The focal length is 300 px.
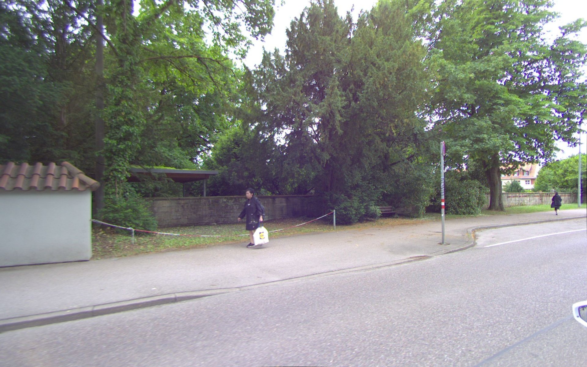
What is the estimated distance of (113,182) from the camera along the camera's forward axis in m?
9.90

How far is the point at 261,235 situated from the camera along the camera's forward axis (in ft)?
26.9

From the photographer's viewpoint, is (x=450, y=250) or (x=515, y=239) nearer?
(x=450, y=250)

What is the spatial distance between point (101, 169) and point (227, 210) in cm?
535

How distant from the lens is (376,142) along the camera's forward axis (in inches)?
509

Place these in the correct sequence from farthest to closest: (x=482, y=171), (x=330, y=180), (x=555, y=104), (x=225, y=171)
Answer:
(x=482, y=171)
(x=555, y=104)
(x=225, y=171)
(x=330, y=180)

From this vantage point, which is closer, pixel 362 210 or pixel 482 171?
pixel 362 210

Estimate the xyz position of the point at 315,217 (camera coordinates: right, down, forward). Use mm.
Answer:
(952, 1483, 14578)

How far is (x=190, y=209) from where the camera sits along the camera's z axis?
13.5 metres

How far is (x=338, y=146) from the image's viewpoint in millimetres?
14116

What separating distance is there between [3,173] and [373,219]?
43.1ft

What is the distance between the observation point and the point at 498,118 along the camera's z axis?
59.3 ft

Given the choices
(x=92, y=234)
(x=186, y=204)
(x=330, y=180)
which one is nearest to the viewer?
(x=92, y=234)

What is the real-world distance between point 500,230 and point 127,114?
14.3 meters

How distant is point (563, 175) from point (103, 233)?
50.1 meters

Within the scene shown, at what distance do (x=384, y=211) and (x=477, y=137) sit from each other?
21.0 feet

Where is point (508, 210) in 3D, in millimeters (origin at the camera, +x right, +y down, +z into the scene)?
(15026, 1668, 21264)

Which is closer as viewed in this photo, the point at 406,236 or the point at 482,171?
the point at 406,236

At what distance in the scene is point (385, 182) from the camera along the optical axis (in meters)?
17.6

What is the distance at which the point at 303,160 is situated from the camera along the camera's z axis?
40.7 ft

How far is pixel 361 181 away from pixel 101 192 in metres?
11.2

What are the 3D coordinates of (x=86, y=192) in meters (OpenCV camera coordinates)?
(-4.58, 0.14, 6.60)

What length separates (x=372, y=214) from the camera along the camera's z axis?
51.0ft
